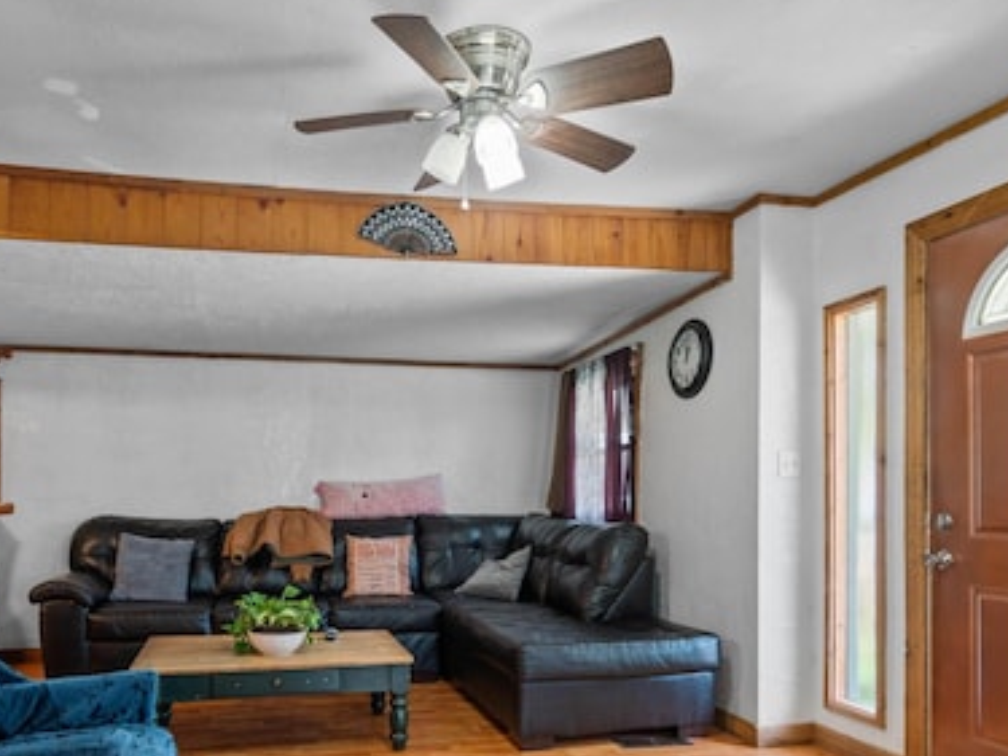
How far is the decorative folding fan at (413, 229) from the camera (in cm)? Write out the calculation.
Endpoints: (357, 229), (456, 241)
True span ≈ 37.1 cm
Apparent span = √((456 − 357)² + (241 − 229)²) = 100 px
Focal length ≈ 820 px
Distance = focal length × true span / apparent span = 820 × 37.1 / 100 = 304.2 cm
